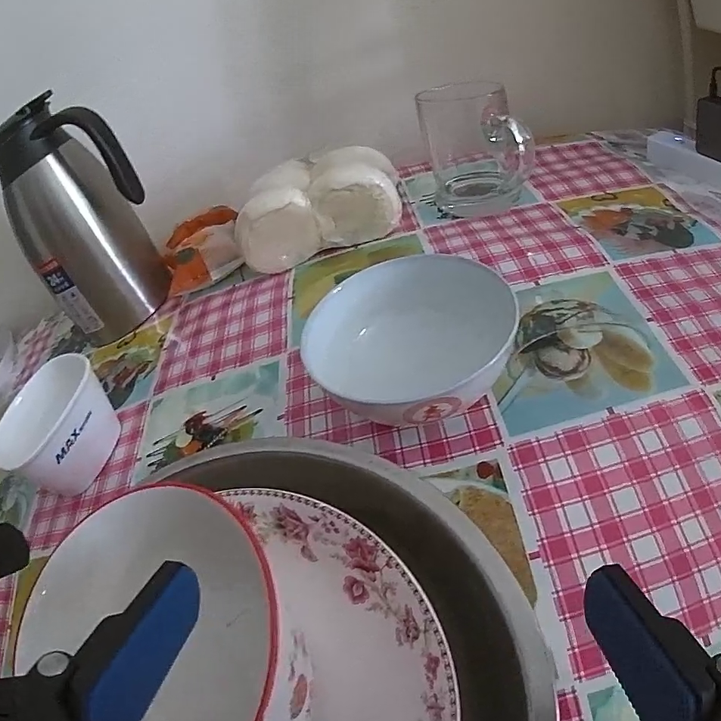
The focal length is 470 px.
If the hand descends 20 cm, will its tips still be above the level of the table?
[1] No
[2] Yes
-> 1
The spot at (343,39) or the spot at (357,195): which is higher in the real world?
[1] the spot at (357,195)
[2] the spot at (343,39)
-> 2
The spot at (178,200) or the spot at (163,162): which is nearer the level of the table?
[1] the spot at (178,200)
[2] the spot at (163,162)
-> 1
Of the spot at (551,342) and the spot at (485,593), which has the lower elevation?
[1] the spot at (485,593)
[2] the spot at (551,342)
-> 2
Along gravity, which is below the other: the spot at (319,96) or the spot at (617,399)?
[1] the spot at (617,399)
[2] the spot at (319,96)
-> 1
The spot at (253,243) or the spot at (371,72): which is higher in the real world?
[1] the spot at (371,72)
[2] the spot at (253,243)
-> 1
